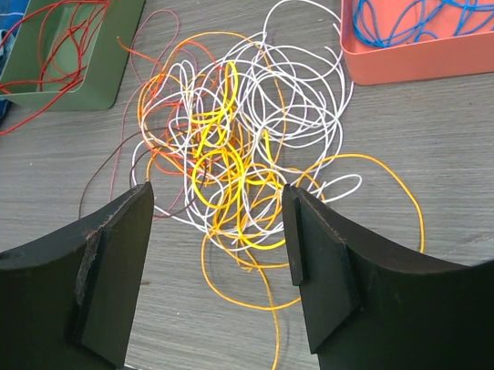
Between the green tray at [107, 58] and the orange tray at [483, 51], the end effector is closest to the orange tray.
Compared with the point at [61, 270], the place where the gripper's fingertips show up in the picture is higher.
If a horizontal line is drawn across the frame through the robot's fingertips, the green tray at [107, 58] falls above it.
